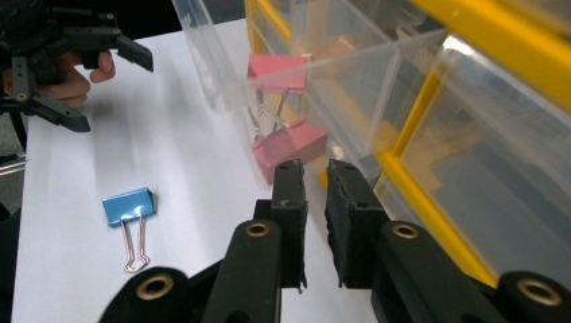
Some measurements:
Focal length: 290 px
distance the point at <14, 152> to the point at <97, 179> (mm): 1200
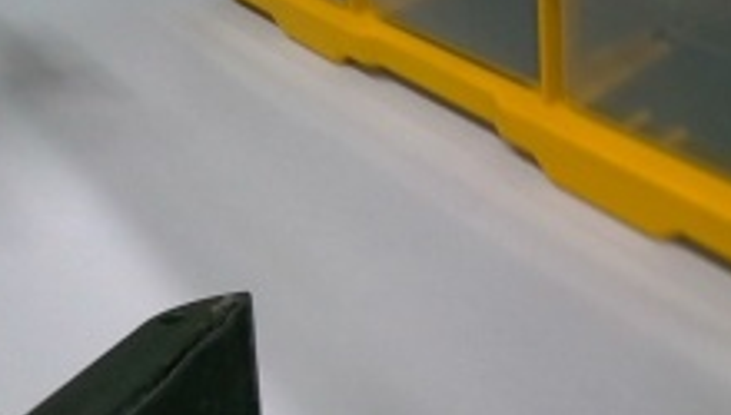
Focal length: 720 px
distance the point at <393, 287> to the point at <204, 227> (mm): 82
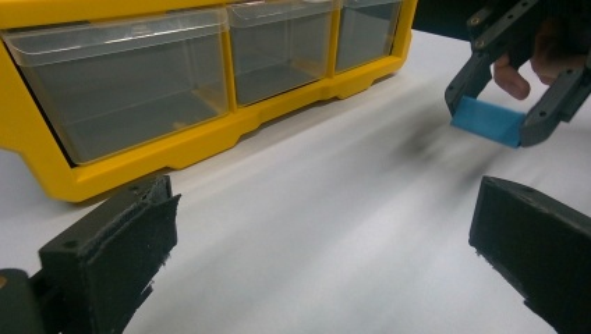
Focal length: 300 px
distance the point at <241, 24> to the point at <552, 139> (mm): 300
